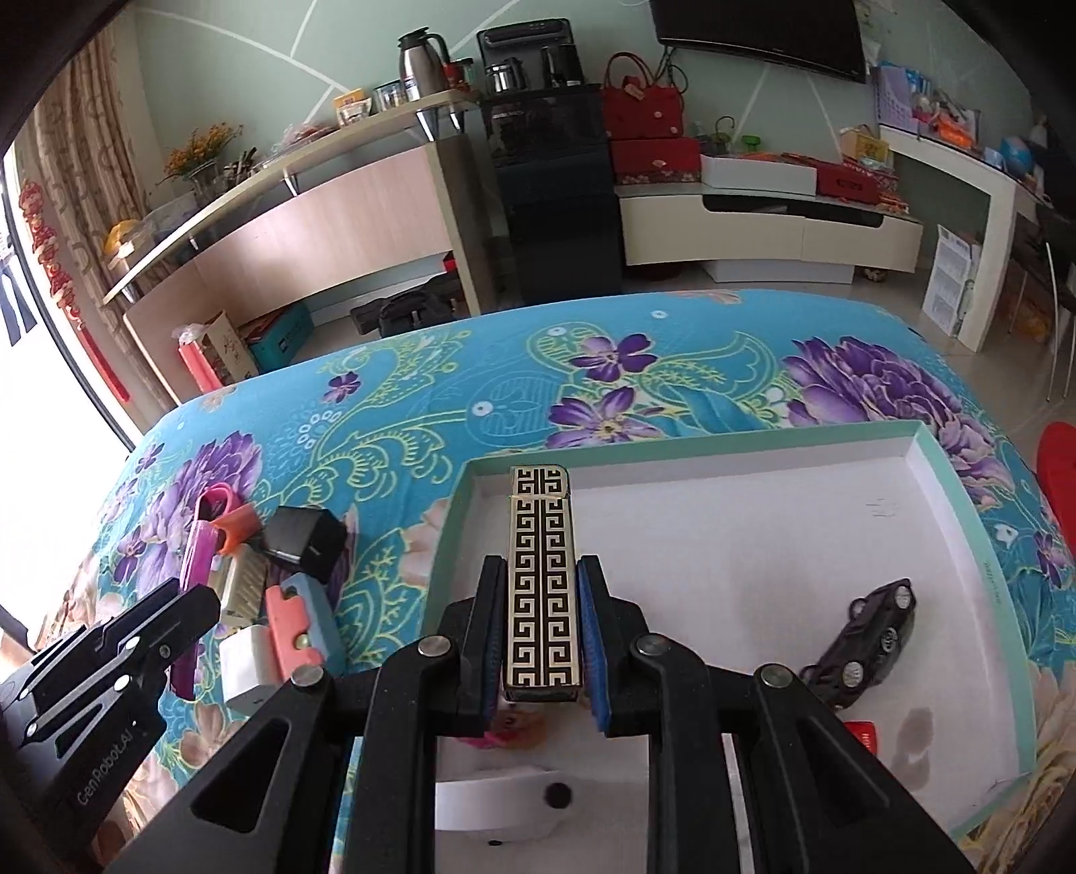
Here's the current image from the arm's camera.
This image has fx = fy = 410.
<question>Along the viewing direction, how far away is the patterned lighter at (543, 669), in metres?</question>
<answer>0.090 m</answer>
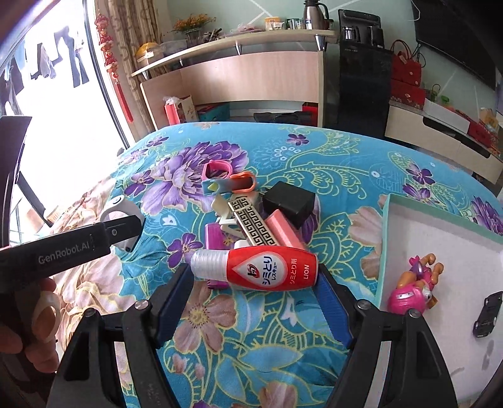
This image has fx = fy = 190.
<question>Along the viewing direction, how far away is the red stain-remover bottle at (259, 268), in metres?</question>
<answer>0.102 m</answer>
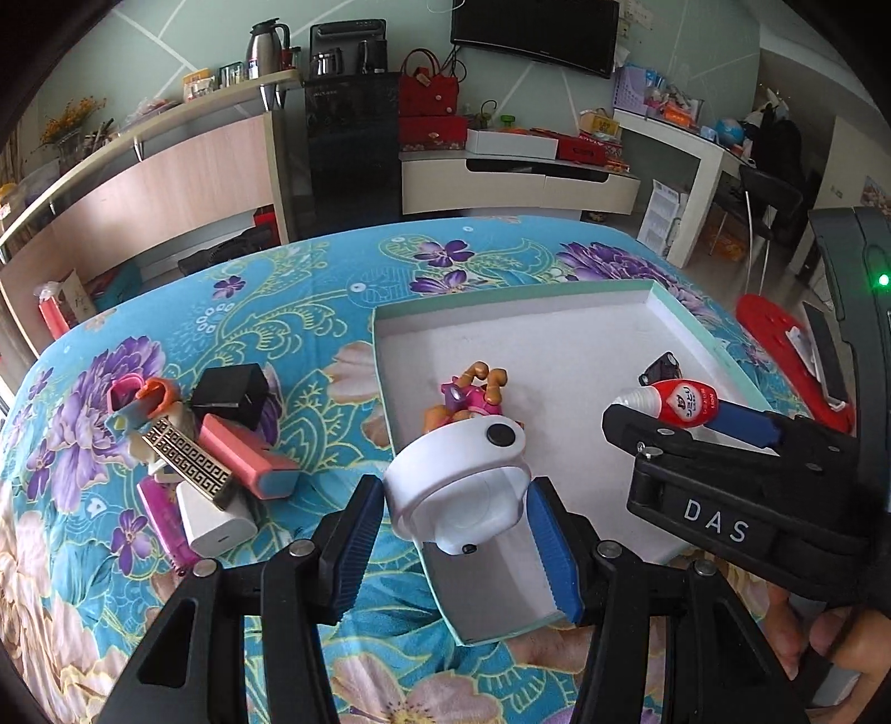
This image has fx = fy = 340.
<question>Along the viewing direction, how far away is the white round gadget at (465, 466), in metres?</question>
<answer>0.100 m</answer>
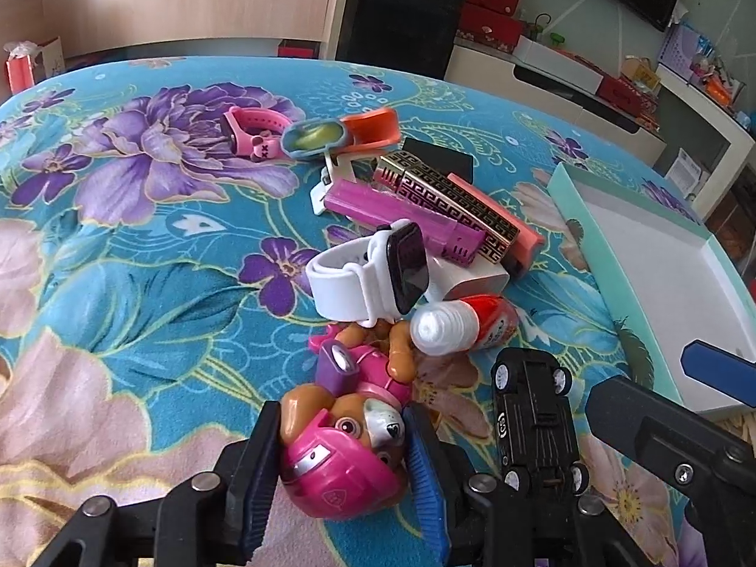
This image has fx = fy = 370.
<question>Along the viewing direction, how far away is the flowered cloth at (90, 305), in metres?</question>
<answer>0.146 m</answer>
